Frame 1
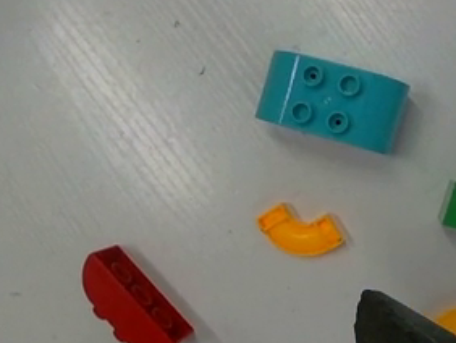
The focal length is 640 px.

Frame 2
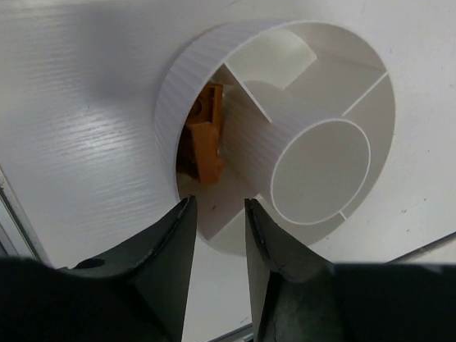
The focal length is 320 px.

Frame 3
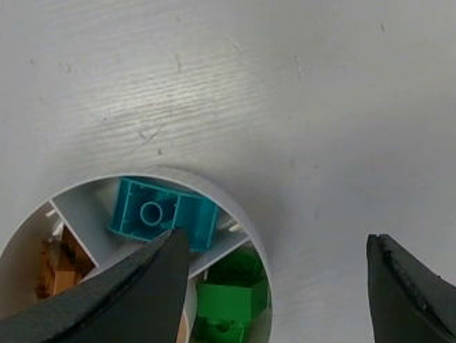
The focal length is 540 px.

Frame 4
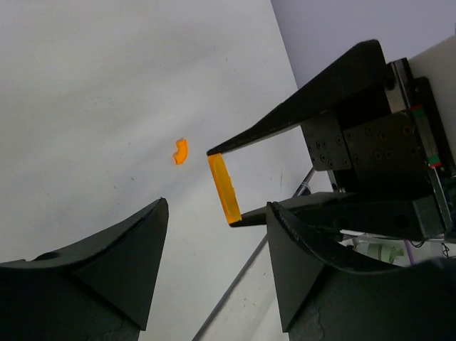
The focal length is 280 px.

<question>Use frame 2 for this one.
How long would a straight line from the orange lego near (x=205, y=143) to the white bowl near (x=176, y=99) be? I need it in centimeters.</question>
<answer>It's about 3.6 cm.</answer>
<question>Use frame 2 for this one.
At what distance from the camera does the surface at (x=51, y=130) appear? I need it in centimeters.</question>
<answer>It's about 21.9 cm away.</answer>
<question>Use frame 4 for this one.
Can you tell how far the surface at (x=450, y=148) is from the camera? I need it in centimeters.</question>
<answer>Around 12.6 cm.</answer>
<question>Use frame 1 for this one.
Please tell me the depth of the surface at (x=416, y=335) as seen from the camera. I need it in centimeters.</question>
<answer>11.0 cm from the camera.</answer>
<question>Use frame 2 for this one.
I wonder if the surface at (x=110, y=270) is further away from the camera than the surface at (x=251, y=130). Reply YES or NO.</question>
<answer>NO.</answer>
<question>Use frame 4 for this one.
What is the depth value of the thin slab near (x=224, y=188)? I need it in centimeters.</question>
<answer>That's 17.6 cm.</answer>
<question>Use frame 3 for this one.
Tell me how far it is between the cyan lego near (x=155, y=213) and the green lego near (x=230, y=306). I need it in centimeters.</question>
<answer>Roughly 6.7 cm.</answer>
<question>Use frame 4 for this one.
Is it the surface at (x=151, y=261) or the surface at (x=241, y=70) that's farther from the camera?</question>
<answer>The surface at (x=241, y=70) sits farther back.</answer>
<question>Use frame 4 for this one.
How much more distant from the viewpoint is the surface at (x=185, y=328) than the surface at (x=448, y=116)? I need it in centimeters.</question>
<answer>The surface at (x=185, y=328) sits 31.7 cm further back.</answer>
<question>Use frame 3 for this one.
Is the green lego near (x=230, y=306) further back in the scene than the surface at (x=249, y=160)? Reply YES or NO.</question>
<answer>NO.</answer>
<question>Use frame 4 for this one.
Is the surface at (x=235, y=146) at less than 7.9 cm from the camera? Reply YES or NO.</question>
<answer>NO.</answer>
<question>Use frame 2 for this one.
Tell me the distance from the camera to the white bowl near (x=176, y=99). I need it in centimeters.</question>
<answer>That's 16.8 cm.</answer>
